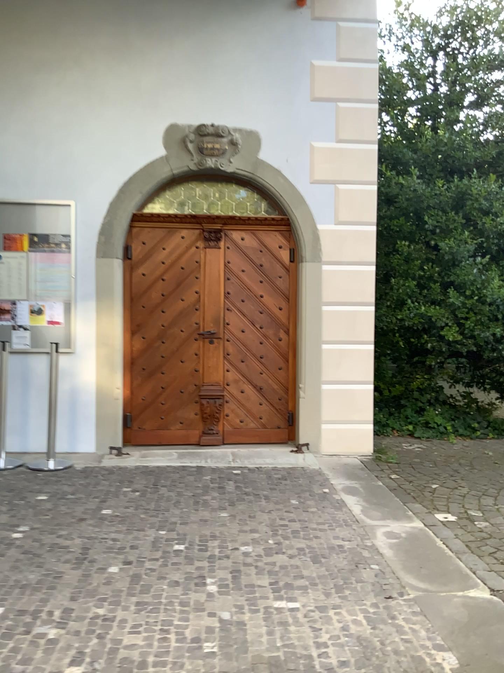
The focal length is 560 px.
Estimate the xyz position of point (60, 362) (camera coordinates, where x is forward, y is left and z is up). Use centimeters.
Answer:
(466, 159, -28)

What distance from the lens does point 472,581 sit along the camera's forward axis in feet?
9.10

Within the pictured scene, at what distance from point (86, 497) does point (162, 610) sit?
1560mm

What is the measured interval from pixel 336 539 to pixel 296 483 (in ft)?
3.30

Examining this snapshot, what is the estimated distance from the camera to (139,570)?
2732mm

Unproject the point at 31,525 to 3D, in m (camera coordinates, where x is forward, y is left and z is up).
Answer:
(3.24, 1.27, -1.14)

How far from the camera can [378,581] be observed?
273cm

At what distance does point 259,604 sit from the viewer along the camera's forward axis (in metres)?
2.45

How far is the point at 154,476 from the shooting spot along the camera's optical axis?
4301mm

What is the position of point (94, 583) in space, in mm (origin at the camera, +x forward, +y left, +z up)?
(2588, 725, -1178)

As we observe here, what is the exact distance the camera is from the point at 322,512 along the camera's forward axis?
11.9 feet

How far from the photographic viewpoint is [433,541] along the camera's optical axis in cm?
323

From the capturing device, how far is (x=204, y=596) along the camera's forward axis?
2.50 metres

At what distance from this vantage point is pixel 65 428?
4.68 m

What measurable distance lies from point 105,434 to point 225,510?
1.71 metres

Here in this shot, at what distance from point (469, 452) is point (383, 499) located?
1316 millimetres
